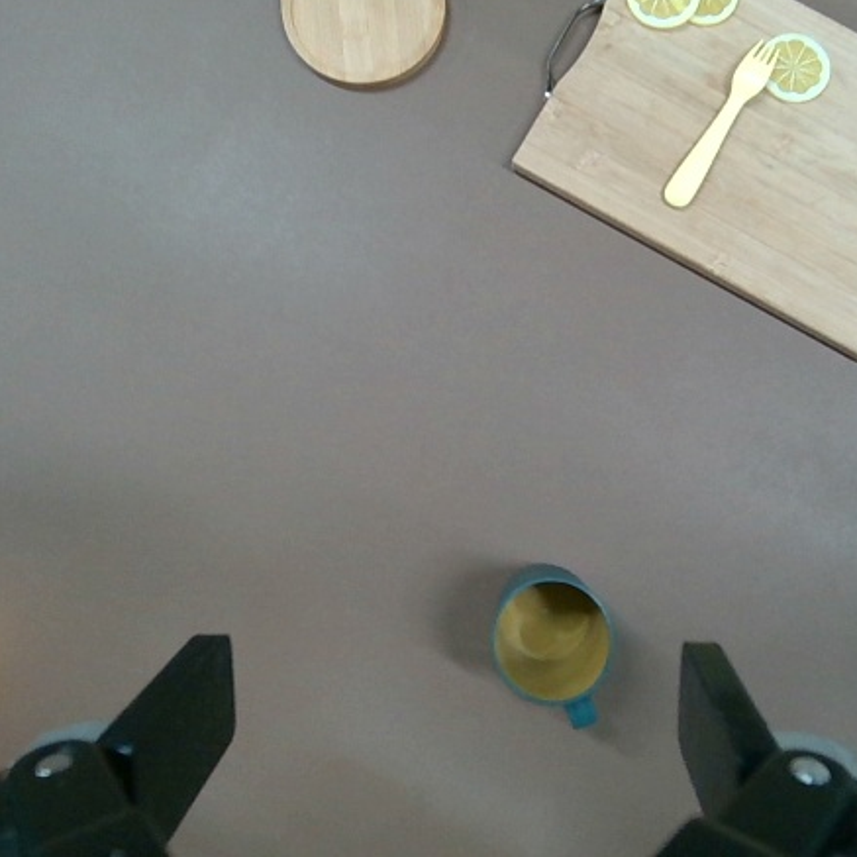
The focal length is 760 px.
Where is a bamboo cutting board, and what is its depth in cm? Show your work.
Position in the image: (816, 218)
Endpoints: (689, 265), (826, 17)
Size in the image = sqrt((826 - 689)**2 + (265 - 17)**2) = 283 px
Physical size ~ 24.0 cm
Depth = focal length * physical size / size in the image = 760 * 24.0 / 283 = 64.5 cm
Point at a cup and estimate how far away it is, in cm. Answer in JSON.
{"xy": [554, 630], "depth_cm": 56.1}
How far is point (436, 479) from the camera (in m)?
0.608
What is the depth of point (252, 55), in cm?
63.9
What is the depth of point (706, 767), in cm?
13.3
